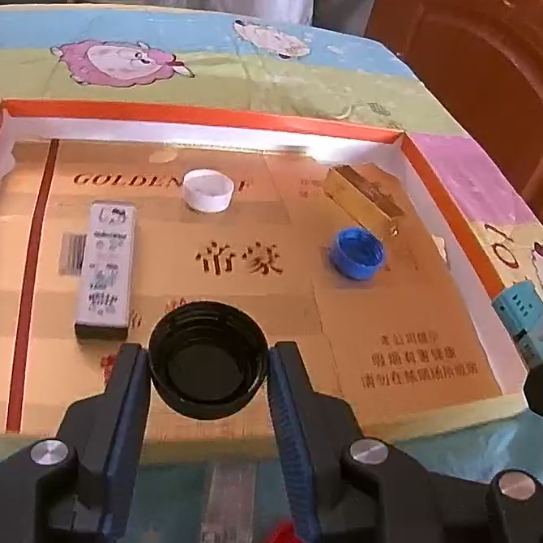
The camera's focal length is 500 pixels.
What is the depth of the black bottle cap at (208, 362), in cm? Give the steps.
Actual size ≈ 3.1 cm
Endpoints: (208, 301), (208, 419)
Size in pixels = 419 − 301 = 118 px
Distance = focal length × actual size ÷ size in pixels = 500 × 3.1 ÷ 118 = 13.1 cm
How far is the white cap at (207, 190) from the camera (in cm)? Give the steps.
Actual size ≈ 3.1 cm
Endpoints: (181, 190), (233, 190)
Size in pixels = 233 − 181 = 52 px
Distance = focal length × actual size ÷ size in pixels = 500 × 3.1 ÷ 52 = 29.8 cm
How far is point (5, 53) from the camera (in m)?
0.43
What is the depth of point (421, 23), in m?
0.88
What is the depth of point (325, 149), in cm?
36.2
